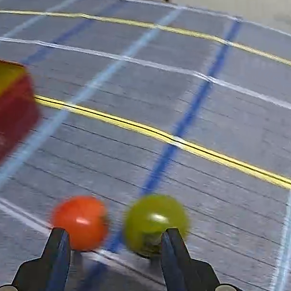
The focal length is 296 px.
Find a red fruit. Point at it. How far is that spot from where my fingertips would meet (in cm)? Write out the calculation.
Where the fingertips would meet: at (114, 242), depth ≈ 12.9 cm
Red fruit: at (80, 221), depth ≈ 15.8 cm
Ahead = object depth − fingertip depth = 15.8 − 12.9 = 2.9 cm
Right of the fingertips ≈ -1.8 cm
Down from the fingertips ≈ -0.3 cm
Distance = √(ahead² + right² + down²) = √(2.9² + (-1.8)² + (-0.3)²) = 3.4 cm
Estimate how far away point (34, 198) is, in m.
0.201
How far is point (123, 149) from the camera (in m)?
0.229
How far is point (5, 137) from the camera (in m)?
0.222
